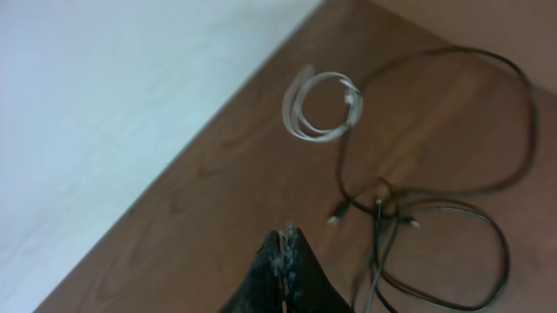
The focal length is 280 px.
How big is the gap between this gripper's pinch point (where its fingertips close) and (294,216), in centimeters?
38.1

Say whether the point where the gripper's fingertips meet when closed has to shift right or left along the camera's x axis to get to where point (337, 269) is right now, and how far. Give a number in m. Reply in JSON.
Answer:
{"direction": "right", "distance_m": 0.092}

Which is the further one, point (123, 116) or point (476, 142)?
point (123, 116)

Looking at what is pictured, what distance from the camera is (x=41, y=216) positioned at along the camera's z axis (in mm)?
500

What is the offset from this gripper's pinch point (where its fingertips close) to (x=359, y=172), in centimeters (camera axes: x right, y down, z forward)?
(13.1, -0.8, 35.2)

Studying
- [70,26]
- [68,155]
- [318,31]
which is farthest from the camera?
[318,31]

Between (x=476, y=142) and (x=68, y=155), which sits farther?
(x=68, y=155)

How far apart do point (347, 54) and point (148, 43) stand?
33.6 centimetres

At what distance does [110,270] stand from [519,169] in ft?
2.440

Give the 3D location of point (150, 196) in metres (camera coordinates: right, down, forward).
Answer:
(-0.269, 0.090, 0.607)

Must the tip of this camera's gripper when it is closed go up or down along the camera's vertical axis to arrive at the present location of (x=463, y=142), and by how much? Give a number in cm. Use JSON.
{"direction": "up", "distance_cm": 5.4}

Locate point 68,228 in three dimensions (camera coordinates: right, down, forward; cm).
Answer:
(-41.2, 14.5, 55.5)

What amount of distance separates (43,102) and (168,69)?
0.177m

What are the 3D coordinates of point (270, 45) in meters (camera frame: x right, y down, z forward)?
(-0.011, -0.220, 0.564)

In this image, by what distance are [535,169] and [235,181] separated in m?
0.446

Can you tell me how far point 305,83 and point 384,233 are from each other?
0.968ft

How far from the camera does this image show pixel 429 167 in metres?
0.408

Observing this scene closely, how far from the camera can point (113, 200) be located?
0.579m

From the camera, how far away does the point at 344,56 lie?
20.35 inches

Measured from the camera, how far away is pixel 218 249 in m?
0.507

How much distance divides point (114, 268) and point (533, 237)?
0.715 meters

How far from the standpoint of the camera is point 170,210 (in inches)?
22.65

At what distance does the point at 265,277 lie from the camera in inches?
2.73

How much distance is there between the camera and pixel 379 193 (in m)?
0.425

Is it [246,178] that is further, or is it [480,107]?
[246,178]

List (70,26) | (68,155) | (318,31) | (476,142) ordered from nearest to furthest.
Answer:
(70,26), (476,142), (68,155), (318,31)

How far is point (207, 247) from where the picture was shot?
51.7 cm
